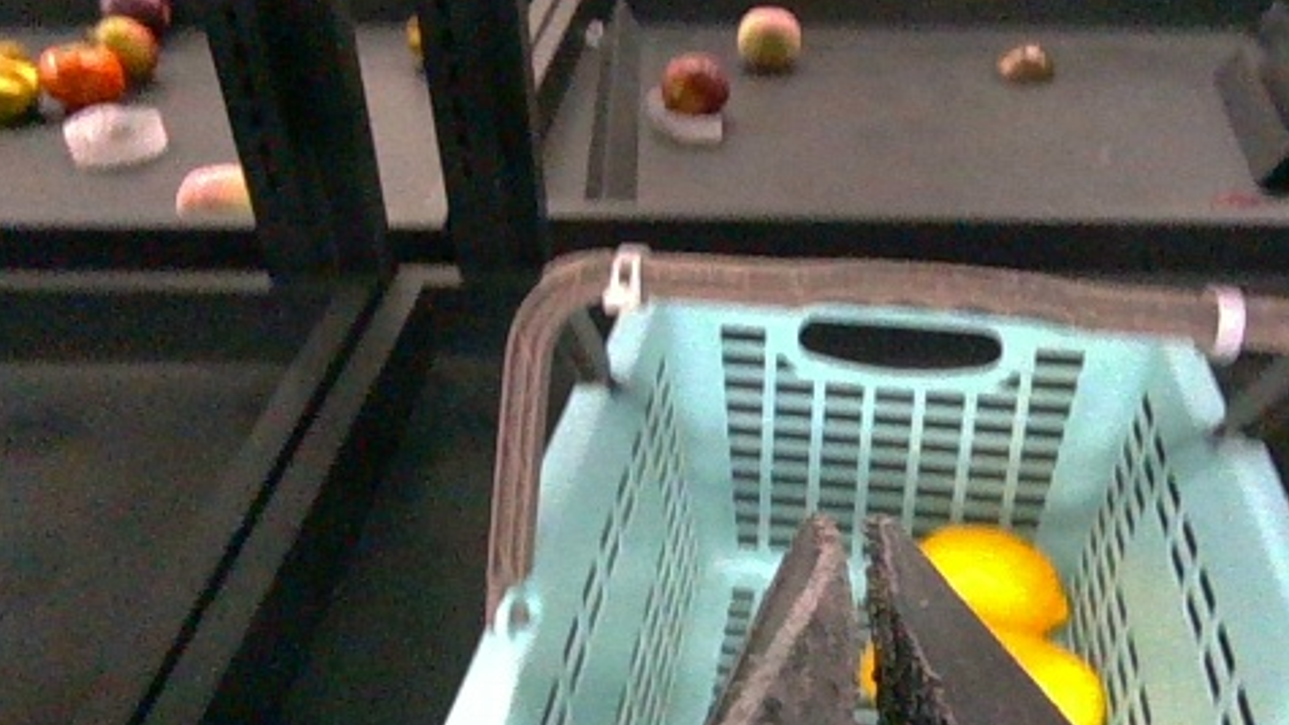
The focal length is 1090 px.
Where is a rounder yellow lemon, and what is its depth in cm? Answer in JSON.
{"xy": [1005, 579], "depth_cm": 58.2}
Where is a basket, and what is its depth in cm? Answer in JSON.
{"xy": [1084, 441], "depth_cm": 59.7}
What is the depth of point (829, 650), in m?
0.09
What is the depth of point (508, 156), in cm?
84.2
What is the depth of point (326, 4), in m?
0.77
